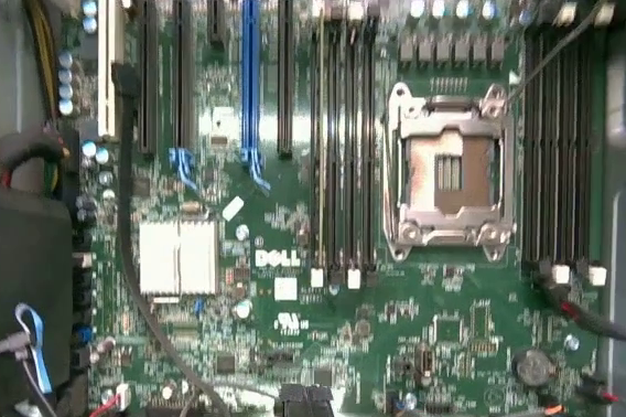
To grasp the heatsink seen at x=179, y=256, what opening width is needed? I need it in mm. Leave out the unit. 45
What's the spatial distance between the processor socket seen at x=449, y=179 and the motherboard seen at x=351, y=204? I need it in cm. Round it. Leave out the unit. 6
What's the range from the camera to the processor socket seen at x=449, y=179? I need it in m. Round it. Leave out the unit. 0.25
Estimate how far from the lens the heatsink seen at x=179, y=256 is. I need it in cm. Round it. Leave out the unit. 25
